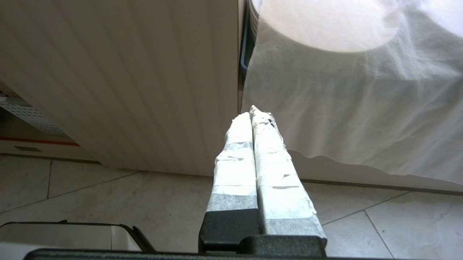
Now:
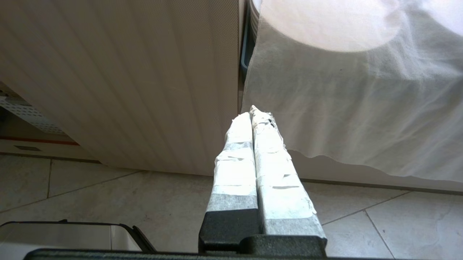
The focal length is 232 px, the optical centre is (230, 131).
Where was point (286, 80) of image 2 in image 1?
[285, 80]
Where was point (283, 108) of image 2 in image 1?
[282, 108]
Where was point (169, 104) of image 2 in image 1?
[169, 104]
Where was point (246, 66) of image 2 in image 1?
[245, 67]
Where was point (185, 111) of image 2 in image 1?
[184, 111]
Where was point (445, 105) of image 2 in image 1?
[443, 105]
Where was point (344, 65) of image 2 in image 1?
[343, 65]
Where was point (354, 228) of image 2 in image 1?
[353, 228]
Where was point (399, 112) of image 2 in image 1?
[398, 112]
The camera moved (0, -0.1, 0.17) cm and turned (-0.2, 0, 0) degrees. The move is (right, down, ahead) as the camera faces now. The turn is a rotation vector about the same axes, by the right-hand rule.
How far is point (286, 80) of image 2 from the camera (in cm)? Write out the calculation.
In image 1: (285, 80)
Lens distortion: small
With the camera's turn undone = (285, 80) rotated by (0.2, 0, 0) degrees = (285, 79)
Shift in x = 285 - 286 = -1 px, too small to triangulate
Depth by eye ≈ 33.5 cm
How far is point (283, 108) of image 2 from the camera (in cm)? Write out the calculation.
In image 1: (282, 108)
Lens distortion: small
With the camera's turn undone = (282, 108) rotated by (0.2, 0, 0) degrees = (282, 107)
Shift in x = 282 - 283 = -1 px, too small to triangulate
Depth by eye ≈ 37.8 cm
